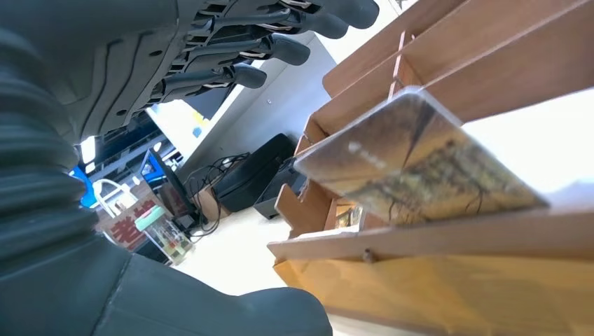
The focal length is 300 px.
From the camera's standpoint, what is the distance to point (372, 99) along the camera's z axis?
0.721 ft

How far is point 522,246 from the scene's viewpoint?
0.278 ft

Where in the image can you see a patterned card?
(414, 163)

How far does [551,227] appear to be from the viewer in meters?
0.08

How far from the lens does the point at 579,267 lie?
78mm

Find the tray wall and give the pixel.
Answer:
(448, 274)
